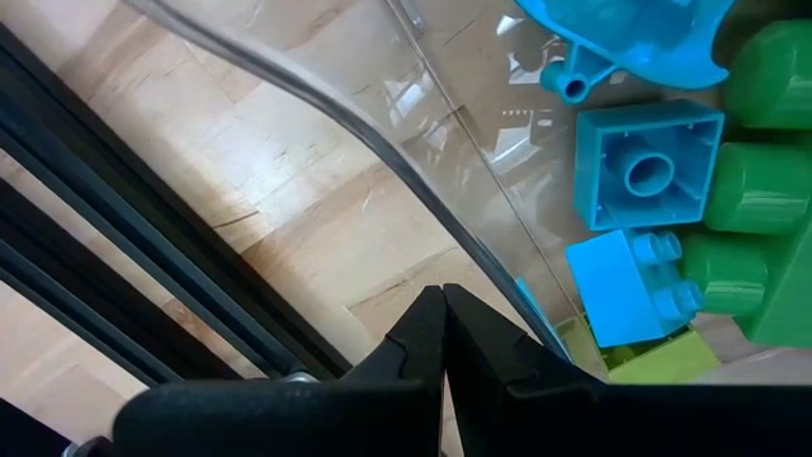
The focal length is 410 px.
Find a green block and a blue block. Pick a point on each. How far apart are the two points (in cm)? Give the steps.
Green block: at (749, 255), depth ≈ 12.6 cm
Blue block: at (647, 145), depth ≈ 11.9 cm
Offset across the image ≈ 4.9 cm
Depth offset = 12.6 − 11.9 = 0.7 cm
Straight-line distance = √(offset across the image² + depth offset²) = √(4.9² + 0.7²) = 4.9 cm
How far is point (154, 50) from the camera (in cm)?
12.7
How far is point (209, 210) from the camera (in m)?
0.15
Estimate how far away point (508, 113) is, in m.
0.13
